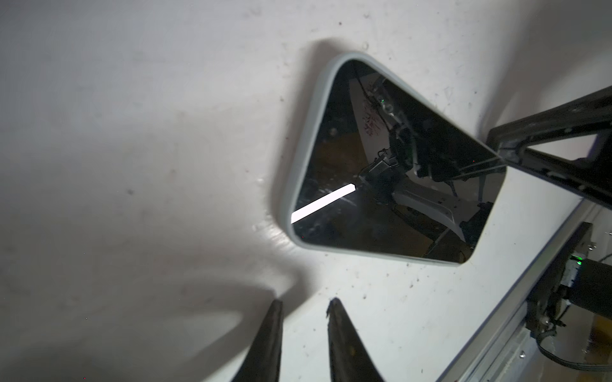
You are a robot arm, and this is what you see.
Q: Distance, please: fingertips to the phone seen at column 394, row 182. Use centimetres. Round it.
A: About 7 cm
